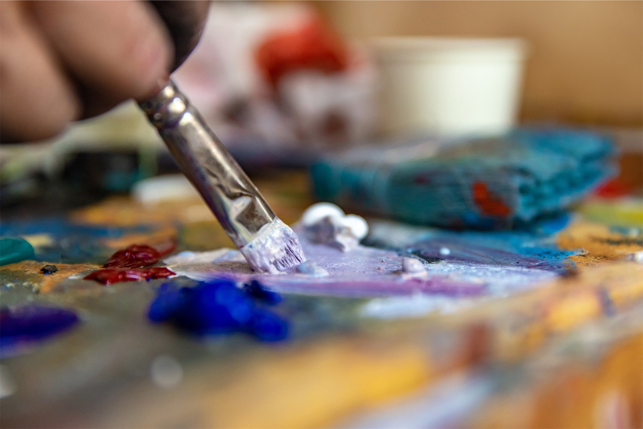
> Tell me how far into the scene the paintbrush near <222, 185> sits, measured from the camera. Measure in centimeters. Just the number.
22.8
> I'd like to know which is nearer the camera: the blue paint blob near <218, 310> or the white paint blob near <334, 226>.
blue paint blob
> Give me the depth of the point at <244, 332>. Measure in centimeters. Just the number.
18.6
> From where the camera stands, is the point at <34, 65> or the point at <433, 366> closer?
point at <433, 366>
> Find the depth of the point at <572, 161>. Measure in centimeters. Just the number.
29.5
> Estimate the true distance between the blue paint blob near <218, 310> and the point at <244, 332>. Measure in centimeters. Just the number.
0.7
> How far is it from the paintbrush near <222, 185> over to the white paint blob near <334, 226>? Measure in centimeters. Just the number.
4.4
